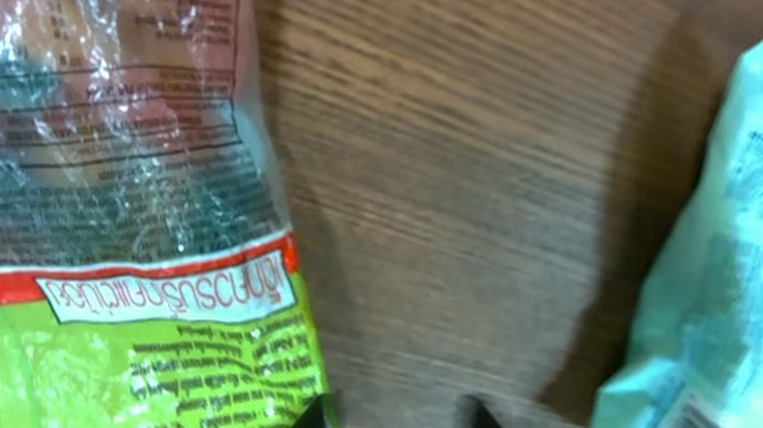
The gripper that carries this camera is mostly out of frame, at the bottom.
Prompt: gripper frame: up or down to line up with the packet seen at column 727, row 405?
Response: down

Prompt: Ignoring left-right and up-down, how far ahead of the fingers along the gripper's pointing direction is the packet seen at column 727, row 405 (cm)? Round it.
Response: 4

